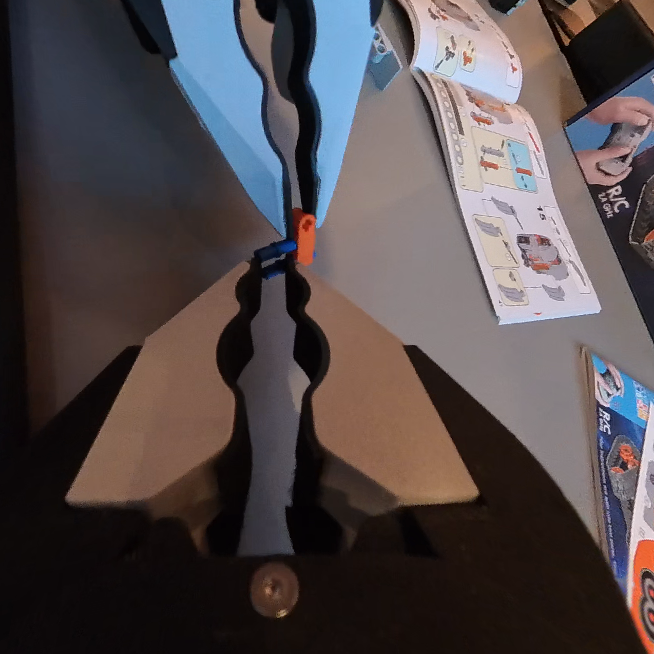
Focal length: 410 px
- Please report the distance between the lens and the orange connector located at (304, 236).
- Roughly 147 mm.
- Where along the depth axis is the point at (263, 412), counting from the camera?
- Roughly 156 mm.
- From where this photo was taken, how far away is the point at (609, 111)?
- Roughly 375 mm.
- Tell me the distance from the viewpoint to the point at (15, 637).
- Roughly 45 mm.
- From where the camera is, is the point at (197, 224) the more distant one compared to the point at (308, 288)? (Y/N)
- Y.
- Taking 30 mm as the threshold, is the point at (109, 497) beyond it from the camera? (Y/N)
- Y.
- Say the depth of the point at (225, 597).
- Roughly 50 mm.
